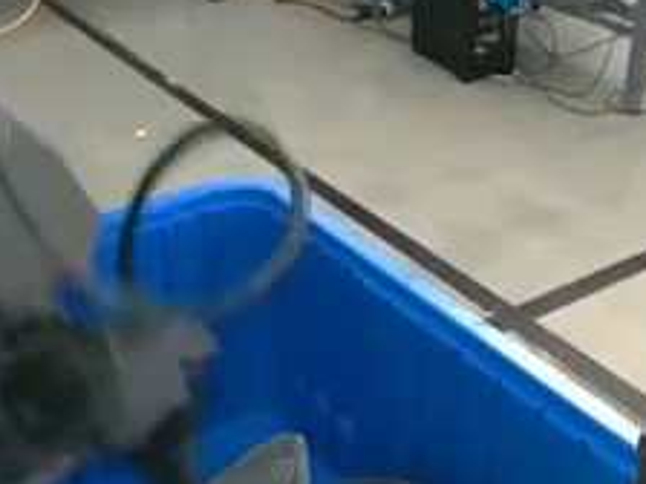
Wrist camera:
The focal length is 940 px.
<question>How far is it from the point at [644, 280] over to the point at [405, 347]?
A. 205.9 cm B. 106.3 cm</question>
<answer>A</answer>
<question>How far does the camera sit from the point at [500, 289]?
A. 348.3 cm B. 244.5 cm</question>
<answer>B</answer>
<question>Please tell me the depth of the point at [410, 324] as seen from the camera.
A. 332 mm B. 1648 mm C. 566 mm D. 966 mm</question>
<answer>C</answer>
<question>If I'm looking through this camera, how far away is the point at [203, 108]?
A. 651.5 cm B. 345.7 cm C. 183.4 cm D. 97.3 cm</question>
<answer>B</answer>
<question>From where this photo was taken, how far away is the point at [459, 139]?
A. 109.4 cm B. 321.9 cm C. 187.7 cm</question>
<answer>B</answer>
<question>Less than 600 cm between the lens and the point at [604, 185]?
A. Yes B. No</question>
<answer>A</answer>
